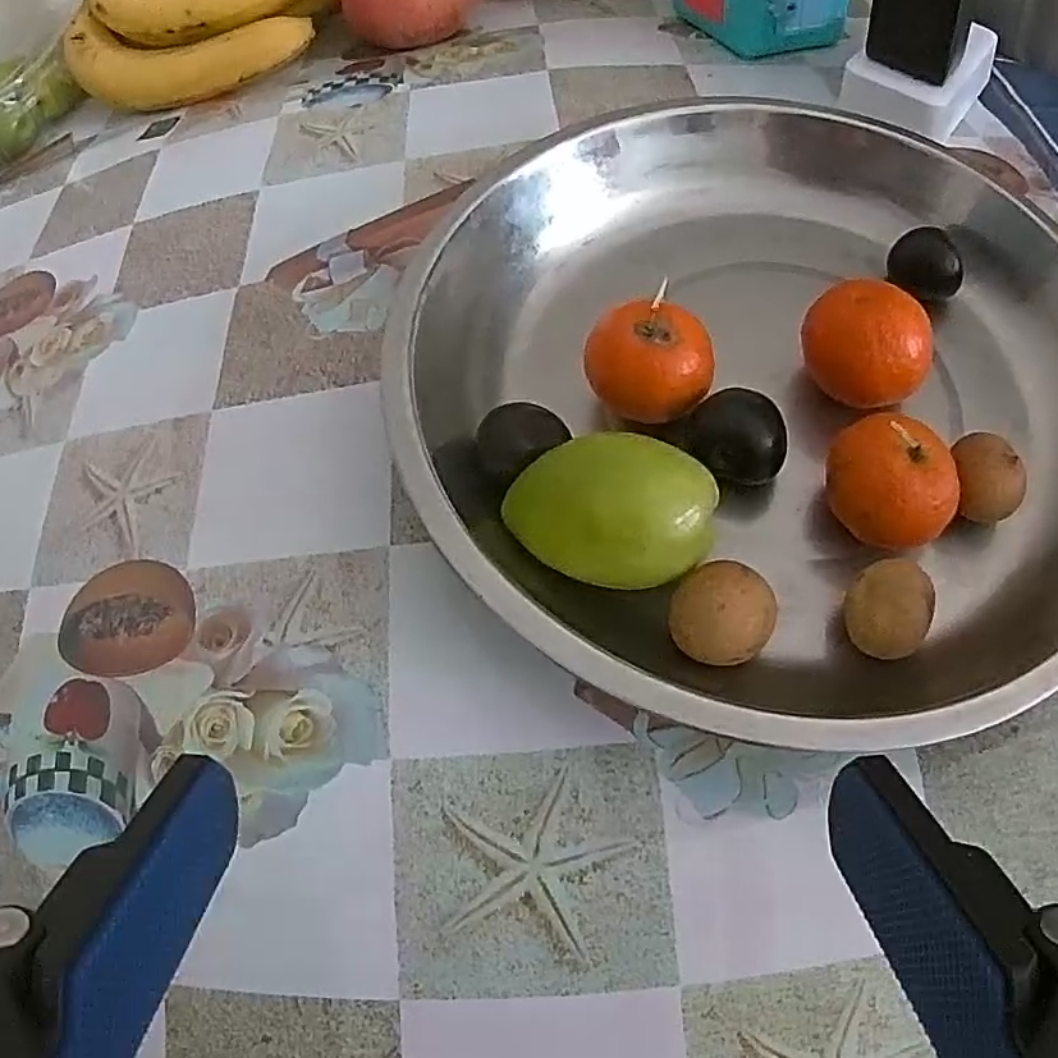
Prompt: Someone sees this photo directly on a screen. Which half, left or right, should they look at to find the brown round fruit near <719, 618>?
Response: Right

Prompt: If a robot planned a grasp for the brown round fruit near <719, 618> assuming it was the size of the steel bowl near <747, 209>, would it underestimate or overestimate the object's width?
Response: Overestimate

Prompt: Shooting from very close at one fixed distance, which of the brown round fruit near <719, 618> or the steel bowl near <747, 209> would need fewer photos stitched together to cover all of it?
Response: The brown round fruit

